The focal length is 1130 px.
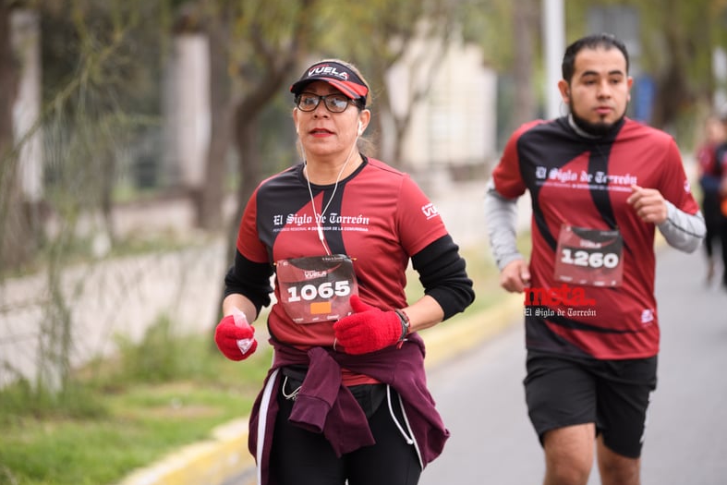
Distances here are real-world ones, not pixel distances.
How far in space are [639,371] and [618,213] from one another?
24.0 inches

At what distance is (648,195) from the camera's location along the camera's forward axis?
413 cm

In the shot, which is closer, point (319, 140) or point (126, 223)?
point (319, 140)

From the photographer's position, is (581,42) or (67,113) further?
(67,113)

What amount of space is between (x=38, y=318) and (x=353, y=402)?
3.94 meters

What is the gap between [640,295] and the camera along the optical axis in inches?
172

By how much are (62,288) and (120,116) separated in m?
1.04

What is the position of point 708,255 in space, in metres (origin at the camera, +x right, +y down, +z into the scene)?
(3.93, 0.15, 12.88)

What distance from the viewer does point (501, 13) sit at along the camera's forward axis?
16977 millimetres

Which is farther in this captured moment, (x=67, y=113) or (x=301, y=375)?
(x=67, y=113)

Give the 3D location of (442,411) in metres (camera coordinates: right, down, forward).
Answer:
(0.55, 1.17, 7.87)

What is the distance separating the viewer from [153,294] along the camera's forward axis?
1249 cm

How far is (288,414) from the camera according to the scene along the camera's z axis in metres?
3.40

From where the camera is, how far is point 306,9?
9.25 metres

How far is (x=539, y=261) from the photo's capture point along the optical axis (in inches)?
178

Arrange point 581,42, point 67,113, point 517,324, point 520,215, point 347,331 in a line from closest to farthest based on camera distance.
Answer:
point 347,331
point 581,42
point 67,113
point 517,324
point 520,215

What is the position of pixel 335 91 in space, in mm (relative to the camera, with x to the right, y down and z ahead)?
(-83, -450, 3388)

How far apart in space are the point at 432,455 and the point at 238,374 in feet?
15.6

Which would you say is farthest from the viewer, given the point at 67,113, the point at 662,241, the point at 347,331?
the point at 662,241

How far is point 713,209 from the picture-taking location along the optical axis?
11.3m

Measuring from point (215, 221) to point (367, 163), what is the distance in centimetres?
1457

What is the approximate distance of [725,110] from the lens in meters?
10.1

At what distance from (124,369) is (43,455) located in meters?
2.41
